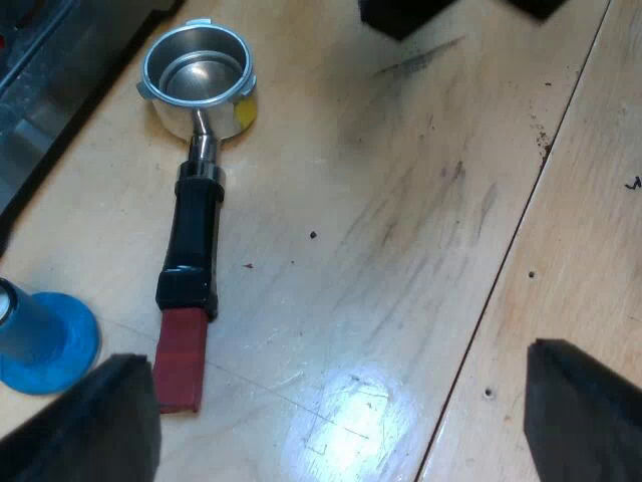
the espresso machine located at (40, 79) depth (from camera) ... 30.6 centimetres
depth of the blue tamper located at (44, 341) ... 27.2 centimetres
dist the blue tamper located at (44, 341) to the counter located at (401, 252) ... 18.3 centimetres
